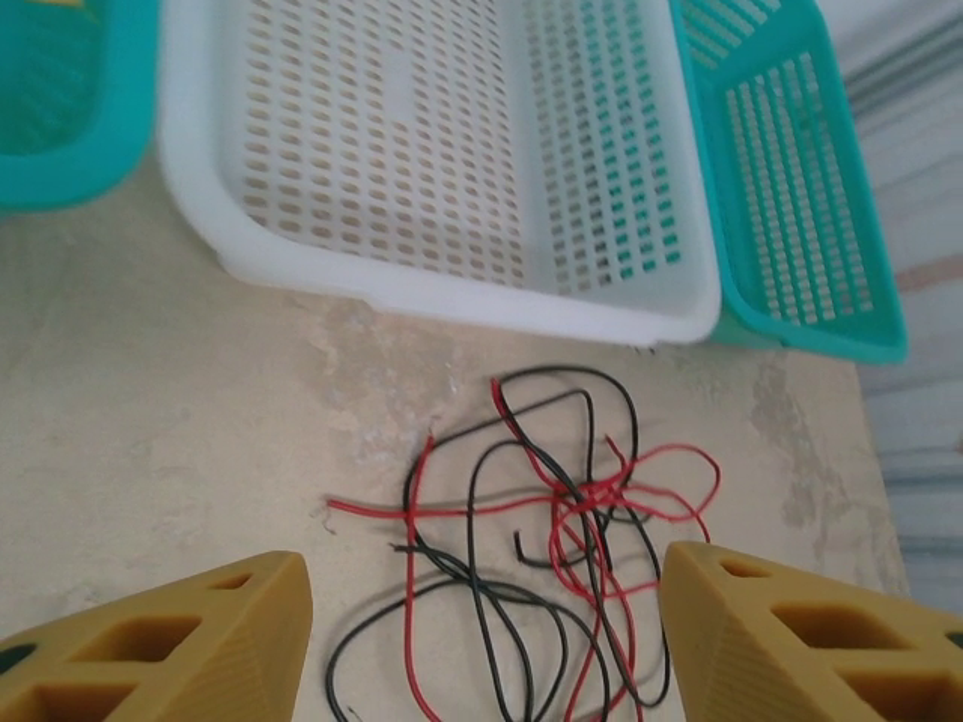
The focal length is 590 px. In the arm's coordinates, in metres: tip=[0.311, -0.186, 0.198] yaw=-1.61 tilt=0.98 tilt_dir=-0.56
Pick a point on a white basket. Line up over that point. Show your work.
White basket: pixel (473, 161)
Spot straight below the gripper: (204, 568)
Error right in the image ≈ 0.117 m
Error up in the image ≈ 0.240 m
Image right, in the arm's axes = (cos(yaw), sin(yaw)) = (cos(-1.61), sin(-1.61)) = (-0.039, -0.999)
Image up, in the arm's axes = (-sin(yaw), cos(yaw)) = (0.999, -0.039)
Move = error right × image right + error up × image up = 0.117 × (-0.039, -0.999) + 0.240 × (0.999, -0.039) = (0.235, -0.126) m
Goal = tip + move = (0.311, -0.186) + (0.235, -0.126) = (0.546, -0.312) m
Distance to move = √(0.235² + (-0.126)²) = 0.267 m
Lined up before the move (within 0.02 m)? 0.267 ≥ 0.02, so no
